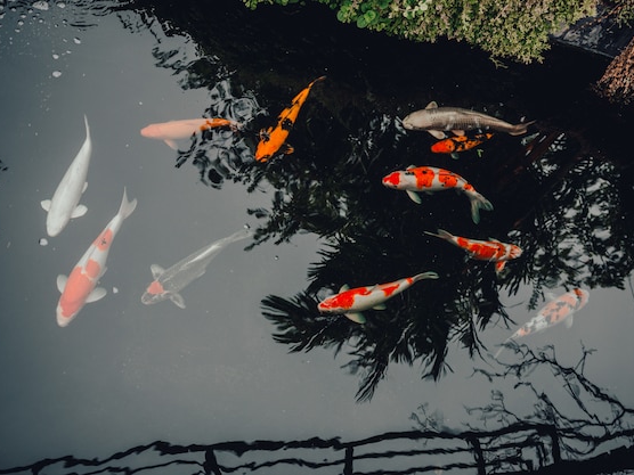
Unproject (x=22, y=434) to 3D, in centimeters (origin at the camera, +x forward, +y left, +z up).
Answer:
(350, 211, -142)

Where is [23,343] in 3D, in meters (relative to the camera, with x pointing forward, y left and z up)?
(3.70, 2.23, -0.80)

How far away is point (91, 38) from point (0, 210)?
1.92 metres

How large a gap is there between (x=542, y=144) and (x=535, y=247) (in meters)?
1.14

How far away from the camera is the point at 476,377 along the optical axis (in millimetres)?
4030

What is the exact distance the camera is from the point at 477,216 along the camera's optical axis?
4.24 meters

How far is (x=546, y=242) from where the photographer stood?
4.58 metres

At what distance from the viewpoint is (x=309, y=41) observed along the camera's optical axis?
497 centimetres

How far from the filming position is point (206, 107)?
4591 mm

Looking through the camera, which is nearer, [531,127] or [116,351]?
[116,351]

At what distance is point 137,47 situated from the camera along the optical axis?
4.77 meters

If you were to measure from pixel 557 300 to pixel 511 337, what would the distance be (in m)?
0.53

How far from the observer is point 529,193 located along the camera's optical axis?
4734 millimetres

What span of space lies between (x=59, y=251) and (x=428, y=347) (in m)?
3.13

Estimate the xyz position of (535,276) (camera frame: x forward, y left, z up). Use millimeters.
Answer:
(4434, -2029, -360)

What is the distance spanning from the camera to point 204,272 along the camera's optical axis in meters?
3.99

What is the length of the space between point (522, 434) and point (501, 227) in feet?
5.98

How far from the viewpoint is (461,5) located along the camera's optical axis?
4556 millimetres

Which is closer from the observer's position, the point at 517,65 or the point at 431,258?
the point at 431,258

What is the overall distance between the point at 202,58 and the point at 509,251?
3.46 m

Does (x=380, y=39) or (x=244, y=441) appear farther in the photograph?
(x=380, y=39)
